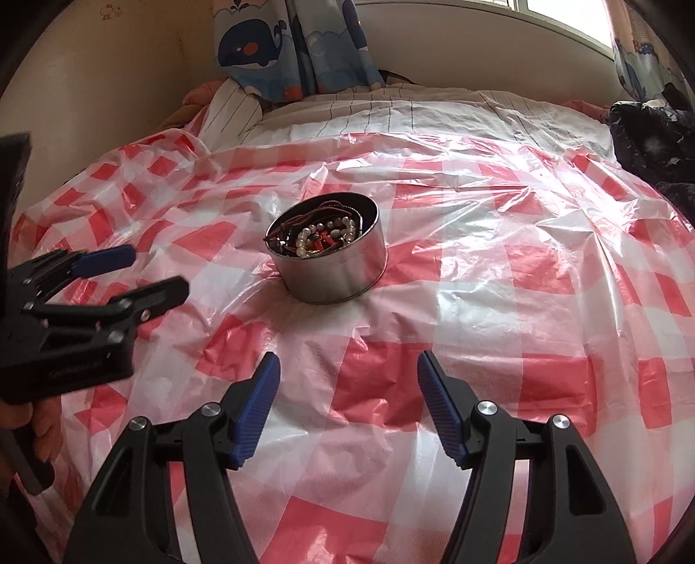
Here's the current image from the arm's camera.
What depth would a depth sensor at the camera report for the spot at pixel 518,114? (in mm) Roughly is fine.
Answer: ~470 mm
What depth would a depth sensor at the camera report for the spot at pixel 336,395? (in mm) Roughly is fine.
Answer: ~152 mm
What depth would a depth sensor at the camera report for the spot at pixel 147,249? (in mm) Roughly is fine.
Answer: ~270 mm
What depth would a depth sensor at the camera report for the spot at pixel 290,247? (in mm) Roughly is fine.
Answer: ~221 mm
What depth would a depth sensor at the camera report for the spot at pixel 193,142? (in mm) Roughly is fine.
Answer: ~481 mm
